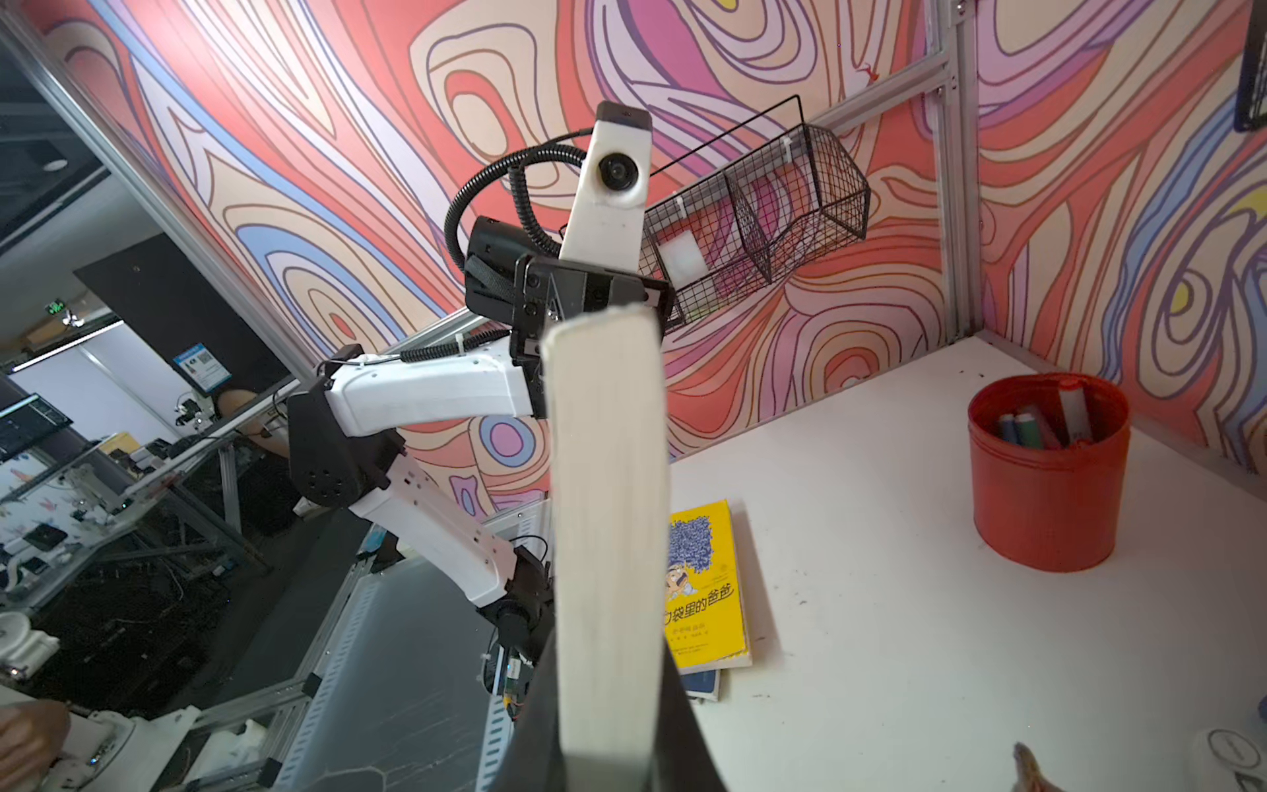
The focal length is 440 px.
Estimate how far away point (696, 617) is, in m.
0.529
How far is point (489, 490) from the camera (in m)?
0.905
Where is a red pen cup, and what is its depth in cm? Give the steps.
Position in the image: (1050, 480)
Edges: (1049, 373), (1049, 571)
Span in the image = 571 - 373 = 198 px
Physical span ≈ 18.2 cm
Depth = focal length × physical span / span in the image = 440 × 18.2 / 198 = 40.4 cm
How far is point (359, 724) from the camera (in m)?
0.674
